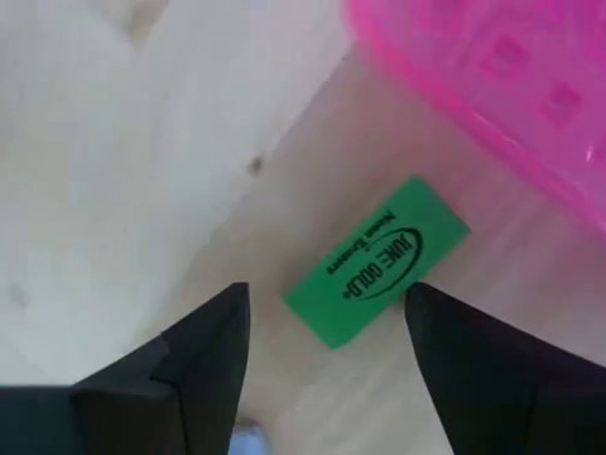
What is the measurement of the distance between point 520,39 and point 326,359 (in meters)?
0.10

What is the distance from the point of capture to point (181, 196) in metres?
0.11

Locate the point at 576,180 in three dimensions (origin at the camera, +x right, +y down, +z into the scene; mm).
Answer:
(67, -12, 101)

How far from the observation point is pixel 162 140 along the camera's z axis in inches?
4.42

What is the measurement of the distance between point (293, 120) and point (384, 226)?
0.122 ft

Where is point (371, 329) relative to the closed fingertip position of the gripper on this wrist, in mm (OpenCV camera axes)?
(12, 8, 4)

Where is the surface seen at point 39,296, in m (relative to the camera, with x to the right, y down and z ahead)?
(-0.079, 0.021, 0.120)

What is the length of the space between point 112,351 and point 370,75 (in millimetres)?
108

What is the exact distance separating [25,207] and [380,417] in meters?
0.12

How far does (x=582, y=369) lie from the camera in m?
0.06

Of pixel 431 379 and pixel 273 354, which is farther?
pixel 273 354

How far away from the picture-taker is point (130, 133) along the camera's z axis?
0.370 feet

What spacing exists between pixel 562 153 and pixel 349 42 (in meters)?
0.06

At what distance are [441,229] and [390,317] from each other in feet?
0.09

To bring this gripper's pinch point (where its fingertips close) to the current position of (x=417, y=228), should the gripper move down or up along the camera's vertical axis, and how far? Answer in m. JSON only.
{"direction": "up", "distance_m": 0.020}

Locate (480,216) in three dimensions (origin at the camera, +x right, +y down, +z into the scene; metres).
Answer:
(0.047, -0.003, 0.108)

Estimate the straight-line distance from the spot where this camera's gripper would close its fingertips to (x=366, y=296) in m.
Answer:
0.01

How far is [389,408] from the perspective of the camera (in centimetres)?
11.6

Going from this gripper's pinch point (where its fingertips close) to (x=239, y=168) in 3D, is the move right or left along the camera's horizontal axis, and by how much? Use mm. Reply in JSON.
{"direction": "left", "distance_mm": 25}

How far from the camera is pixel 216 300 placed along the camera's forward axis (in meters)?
0.09

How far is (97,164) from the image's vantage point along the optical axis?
0.11 meters

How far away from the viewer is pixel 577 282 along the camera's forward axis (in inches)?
4.27

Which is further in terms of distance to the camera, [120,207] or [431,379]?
[120,207]

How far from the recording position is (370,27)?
0.339 feet
